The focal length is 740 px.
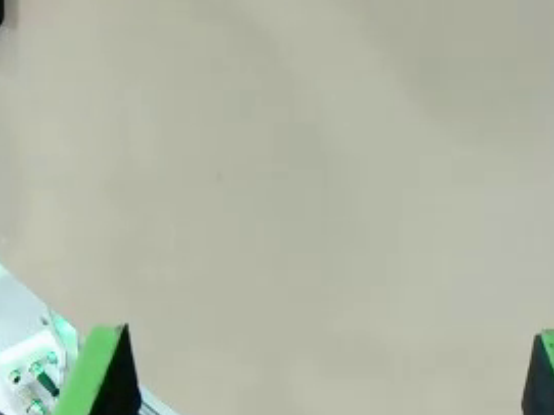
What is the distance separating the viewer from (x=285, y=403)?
0.396 metres

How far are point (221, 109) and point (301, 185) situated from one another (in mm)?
62

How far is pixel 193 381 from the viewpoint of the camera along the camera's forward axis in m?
0.454

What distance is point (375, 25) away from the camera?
29.3 centimetres

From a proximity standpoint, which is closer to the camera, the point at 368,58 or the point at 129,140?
the point at 368,58

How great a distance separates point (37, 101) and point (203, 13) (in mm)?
202

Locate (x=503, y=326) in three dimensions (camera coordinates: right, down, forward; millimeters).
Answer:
(92, 50, 286)

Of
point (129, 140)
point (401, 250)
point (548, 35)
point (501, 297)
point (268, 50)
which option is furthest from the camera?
point (129, 140)

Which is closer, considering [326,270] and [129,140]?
[326,270]

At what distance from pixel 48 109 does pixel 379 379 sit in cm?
30.5

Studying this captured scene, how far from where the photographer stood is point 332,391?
1.203 feet

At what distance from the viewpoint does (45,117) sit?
0.505 meters

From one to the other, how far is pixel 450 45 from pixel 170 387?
1.006 feet

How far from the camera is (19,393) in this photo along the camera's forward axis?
0.860m

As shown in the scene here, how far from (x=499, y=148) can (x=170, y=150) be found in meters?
0.203

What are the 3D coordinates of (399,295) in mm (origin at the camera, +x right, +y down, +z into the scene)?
(54, 40, 321)

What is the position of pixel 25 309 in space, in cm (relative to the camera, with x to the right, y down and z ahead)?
(-31.4, 13.1, 87.4)

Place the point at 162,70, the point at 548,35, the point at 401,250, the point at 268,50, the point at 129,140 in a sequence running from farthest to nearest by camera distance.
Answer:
the point at 129,140 > the point at 162,70 > the point at 268,50 > the point at 401,250 > the point at 548,35

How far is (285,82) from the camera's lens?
336 millimetres

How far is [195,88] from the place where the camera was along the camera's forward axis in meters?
0.383

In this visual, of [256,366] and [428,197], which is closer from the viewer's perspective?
[428,197]

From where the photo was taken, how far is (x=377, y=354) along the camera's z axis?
1.111 feet

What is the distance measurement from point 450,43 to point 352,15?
4.9cm
